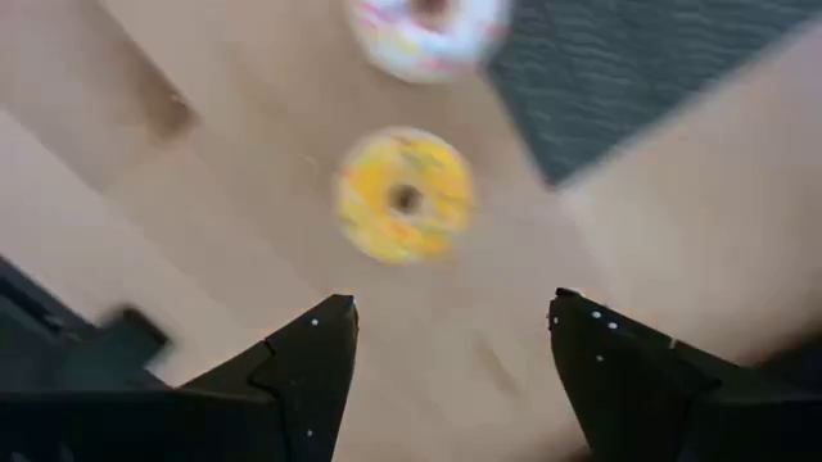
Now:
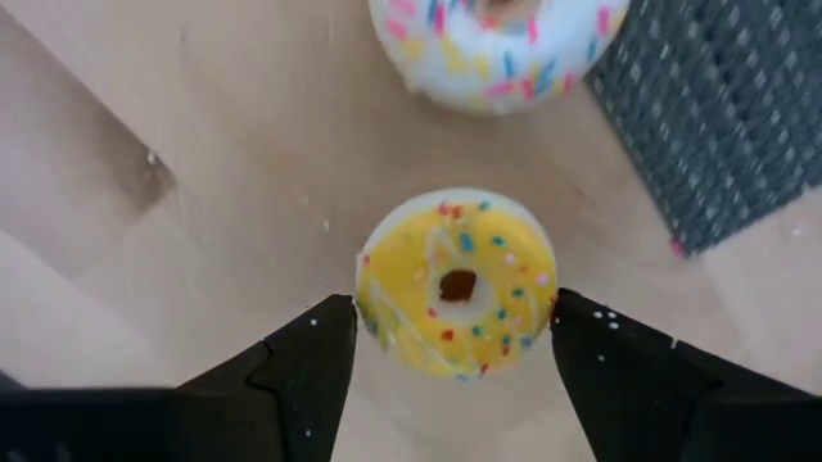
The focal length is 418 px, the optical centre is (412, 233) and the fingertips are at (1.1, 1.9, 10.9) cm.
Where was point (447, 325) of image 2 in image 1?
[403, 223]
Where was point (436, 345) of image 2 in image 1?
[396, 237]
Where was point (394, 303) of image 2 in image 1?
[367, 207]
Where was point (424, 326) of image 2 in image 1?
[388, 223]
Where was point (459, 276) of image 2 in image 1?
[409, 190]
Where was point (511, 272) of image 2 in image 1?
[444, 189]
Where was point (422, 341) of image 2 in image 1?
[387, 234]
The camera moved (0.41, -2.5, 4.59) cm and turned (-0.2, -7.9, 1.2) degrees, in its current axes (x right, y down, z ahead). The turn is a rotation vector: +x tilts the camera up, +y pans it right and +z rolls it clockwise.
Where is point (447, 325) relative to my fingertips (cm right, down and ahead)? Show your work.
Same point in image 1: (403, 223)
Lens distortion: small
Corrected for the turn = (403, 223) rotated by (0.2, 7.9, -1.2) degrees = (461, 221)
Shift in y = 221 - 325 = -104 px
Pixels from centre = 221 - 233 = -12 px
Depth = (focal length × move down - pixels from centre × move ahead) / shift = (418 × (-2.5) - (-12) × 4.59) / (-104) = (-1045 - (-55.08)) / (-104) = -989.92 / (-104) = 9.5 cm
Right of the camera = (x - centre x) × depth / focal length = (447 - 412) × 9.5 / 418 = 0.8 cm
Down from the camera = (y - centre y) × depth / focal length = (325 - 233) × 9.5 / 418 = 2.1 cm
From the fingertips = (right, down, depth) - fingertips = (0.8, 2.1, 9.5) - (1.1, 1.9, 10.9) = (-0.3, 0.2, -1.4) cm
Would the fingertips close on that exact spot? yes
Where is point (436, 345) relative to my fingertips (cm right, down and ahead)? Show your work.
Same point in image 1: (396, 237)
Lens distortion: small
Corrected for the turn = (396, 237) rotated by (0.2, 7.9, -1.2) degrees = (454, 235)
Shift in y = 235 - 345 = -110 px
Pixels from centre = 235 - 233 = 2 px
Depth = (focal length × move down - pixels from centre × move ahead) / shift = (418 × (-2.5) - 2 × 4.59) / (-110) = (-1045 - 9.18) / (-110) = -1054.18 / (-110) = 9.6 cm
Right of the camera = (x - centre x) × depth / focal length = (436 - 412) × 9.6 / 418 = 0.6 cm
Down from the camera = (y - centre y) × depth / focal length = (345 - 233) × 9.6 / 418 = 2.6 cm
From the fingertips = (right, down, depth) - fingertips = (0.6, 2.6, 9.6) - (1.1, 1.9, 10.9) = (-0.5, 0.7, -1.3) cm
Would the fingertips close on that exact spot? yes
